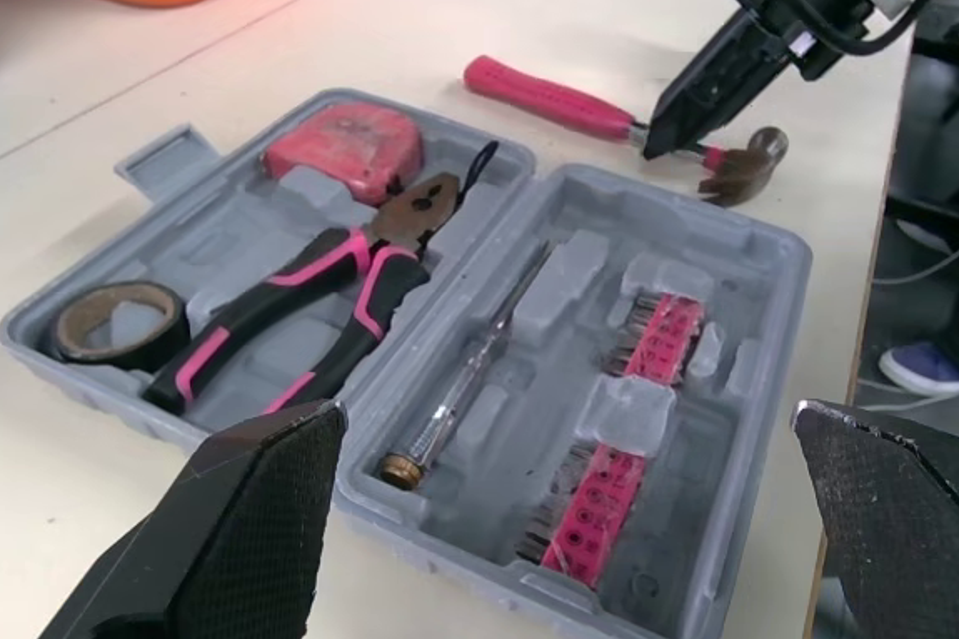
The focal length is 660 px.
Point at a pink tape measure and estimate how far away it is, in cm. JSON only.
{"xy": [346, 145], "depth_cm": 30.0}
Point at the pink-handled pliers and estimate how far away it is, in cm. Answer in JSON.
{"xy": [281, 296], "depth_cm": 24.4}
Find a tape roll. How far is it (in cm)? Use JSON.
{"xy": [120, 319], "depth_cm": 23.6}
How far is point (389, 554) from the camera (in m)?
0.197
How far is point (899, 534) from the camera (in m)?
0.077
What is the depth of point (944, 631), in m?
0.068
